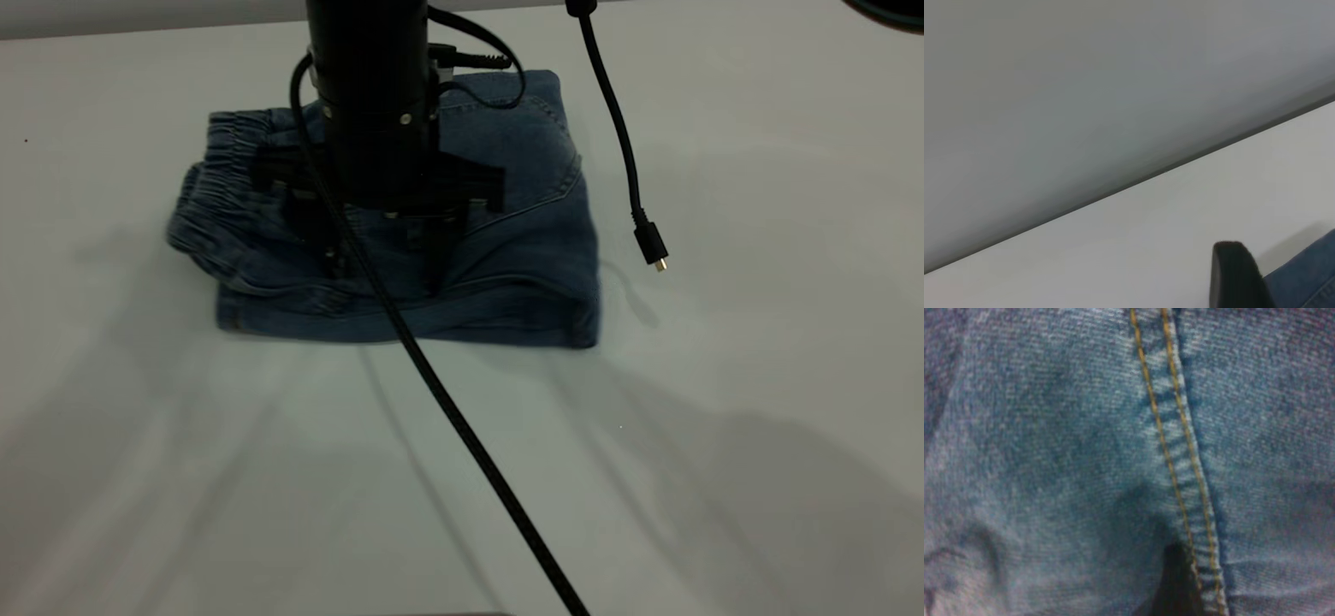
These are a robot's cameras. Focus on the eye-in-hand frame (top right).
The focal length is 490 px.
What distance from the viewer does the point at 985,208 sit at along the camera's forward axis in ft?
1.939

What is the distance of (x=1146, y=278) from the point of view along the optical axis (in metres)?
0.521

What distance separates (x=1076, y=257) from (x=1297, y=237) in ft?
0.783

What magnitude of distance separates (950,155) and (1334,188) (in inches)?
15.75

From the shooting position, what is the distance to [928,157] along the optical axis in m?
0.494

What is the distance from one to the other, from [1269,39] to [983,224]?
0.404 metres

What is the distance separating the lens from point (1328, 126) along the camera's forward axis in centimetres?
56.2

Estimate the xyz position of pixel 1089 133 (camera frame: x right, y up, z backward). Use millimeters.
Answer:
(-45, 23, -553)

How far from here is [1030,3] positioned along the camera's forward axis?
39.4 cm

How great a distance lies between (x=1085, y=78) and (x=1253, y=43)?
0.187m

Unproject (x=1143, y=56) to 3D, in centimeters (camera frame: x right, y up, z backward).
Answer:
(1.3, 9.7, -48.6)

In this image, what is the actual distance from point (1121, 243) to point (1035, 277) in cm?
10.3

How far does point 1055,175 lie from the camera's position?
0.591m

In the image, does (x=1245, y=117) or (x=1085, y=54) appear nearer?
(x=1085, y=54)

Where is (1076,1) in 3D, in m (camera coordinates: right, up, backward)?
(-0.044, 0.126, -0.407)

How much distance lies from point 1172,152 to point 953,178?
272mm

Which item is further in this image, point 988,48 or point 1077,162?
point 1077,162

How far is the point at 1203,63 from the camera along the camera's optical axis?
20.75 inches

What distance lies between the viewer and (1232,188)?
0.554 meters

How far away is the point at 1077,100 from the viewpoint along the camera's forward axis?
1.653ft
